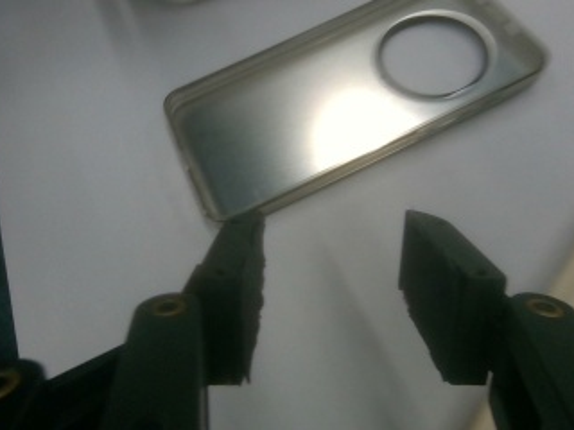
The distance between the camera and the spot at [207, 210] comes out to 17.4 cm.
The distance between the lens and the spot at [70, 350] is 15.9 cm.
Out of the spot at [497, 22] and the spot at [556, 319], the one further from the camera is the spot at [497, 22].
In the depth comparison of the spot at [85, 248] and the spot at [99, 65], the closer one is the spot at [85, 248].
The camera depth at the spot at [144, 140] is 19.3 cm.
A string stretched from the spot at [207, 210] to the spot at [556, 319] would measure 13.8 cm.
Taking depth into account, the spot at [99, 65] and the spot at [70, 350] are 14.9 cm apart.
The segment joining the spot at [85, 248] and the spot at [144, 140] has a length of 5.8 cm.
